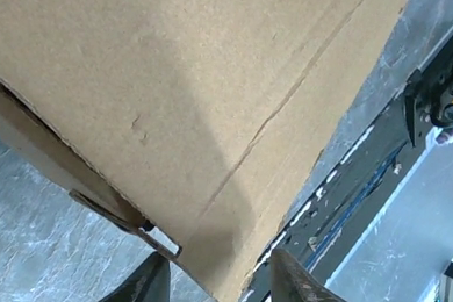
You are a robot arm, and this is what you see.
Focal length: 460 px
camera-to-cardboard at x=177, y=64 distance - 5 in
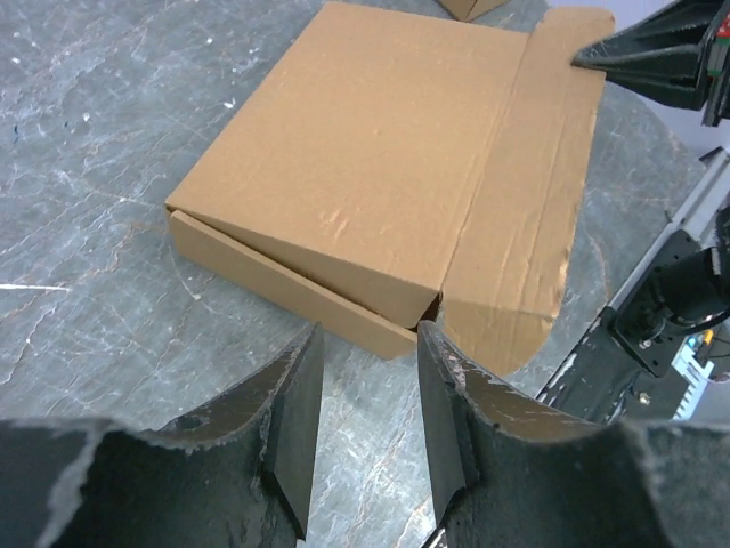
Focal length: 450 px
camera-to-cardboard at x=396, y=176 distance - 11 in
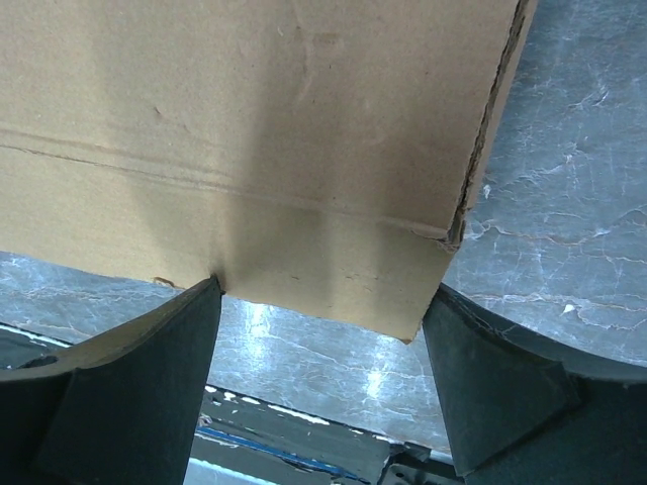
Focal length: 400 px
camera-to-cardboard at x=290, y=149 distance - 4 in
